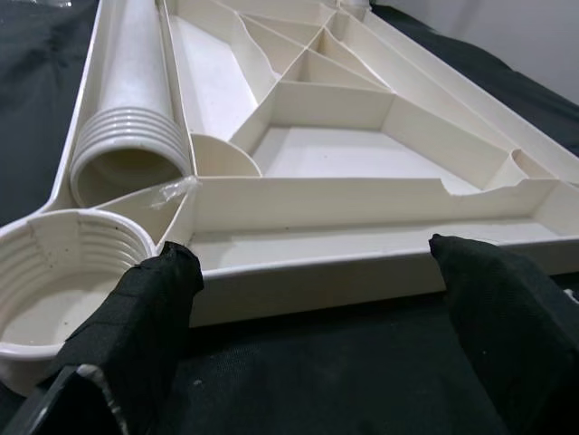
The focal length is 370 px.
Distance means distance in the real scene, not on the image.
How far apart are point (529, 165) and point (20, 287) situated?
30.4 centimetres

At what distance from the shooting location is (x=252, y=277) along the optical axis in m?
0.131

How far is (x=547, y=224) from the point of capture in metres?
0.255

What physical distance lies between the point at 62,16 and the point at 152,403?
15.12 inches

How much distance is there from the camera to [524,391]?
6.8 cm

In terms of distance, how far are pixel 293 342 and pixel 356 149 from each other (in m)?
0.175

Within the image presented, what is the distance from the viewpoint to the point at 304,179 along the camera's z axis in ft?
0.581

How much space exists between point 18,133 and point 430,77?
12.90 inches

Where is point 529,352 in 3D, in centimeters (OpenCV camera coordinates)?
(4.1, 2.4, 6.7)

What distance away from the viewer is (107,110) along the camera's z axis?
0.160m

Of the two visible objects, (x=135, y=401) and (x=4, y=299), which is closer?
(x=135, y=401)

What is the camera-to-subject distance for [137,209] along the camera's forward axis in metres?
0.148

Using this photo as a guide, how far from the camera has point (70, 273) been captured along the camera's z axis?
0.140 m

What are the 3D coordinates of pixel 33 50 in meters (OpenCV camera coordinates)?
(-0.196, -0.124, 0.274)

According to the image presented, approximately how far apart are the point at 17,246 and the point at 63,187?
0.090 ft

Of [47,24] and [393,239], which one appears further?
[47,24]

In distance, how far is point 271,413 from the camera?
12.5 centimetres

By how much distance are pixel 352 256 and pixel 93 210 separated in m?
0.096

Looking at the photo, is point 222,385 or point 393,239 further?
point 393,239

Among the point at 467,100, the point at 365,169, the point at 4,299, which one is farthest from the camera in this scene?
the point at 467,100

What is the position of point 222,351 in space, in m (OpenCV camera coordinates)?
(-0.028, 0.049, 0.137)

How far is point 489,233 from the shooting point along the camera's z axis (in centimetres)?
23.8

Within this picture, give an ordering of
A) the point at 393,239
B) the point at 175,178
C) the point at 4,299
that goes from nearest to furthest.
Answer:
1. the point at 4,299
2. the point at 175,178
3. the point at 393,239
